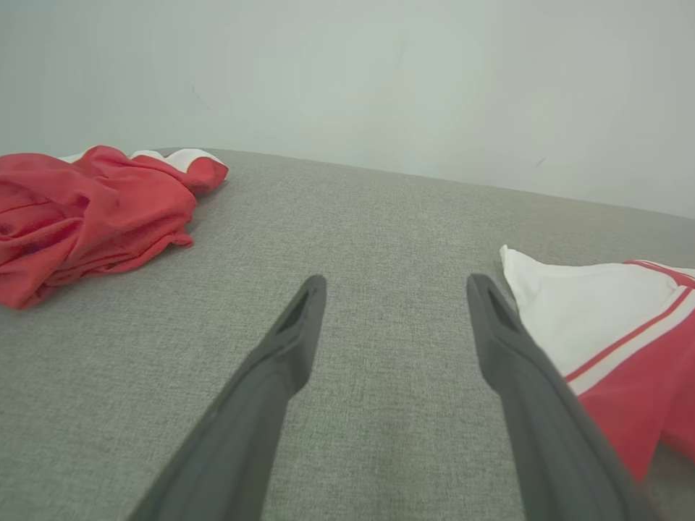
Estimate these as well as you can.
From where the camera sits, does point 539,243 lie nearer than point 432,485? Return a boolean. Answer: False
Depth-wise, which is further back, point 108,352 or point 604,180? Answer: Point 604,180.
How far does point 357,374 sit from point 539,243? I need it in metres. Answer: 0.219 m.
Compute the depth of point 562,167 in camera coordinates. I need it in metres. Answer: 0.574 m.
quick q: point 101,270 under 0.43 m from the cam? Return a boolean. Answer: True
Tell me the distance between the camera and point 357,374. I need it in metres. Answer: 0.193 m.
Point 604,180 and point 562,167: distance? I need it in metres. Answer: 0.085 m.
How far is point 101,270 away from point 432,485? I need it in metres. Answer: 0.239 m.
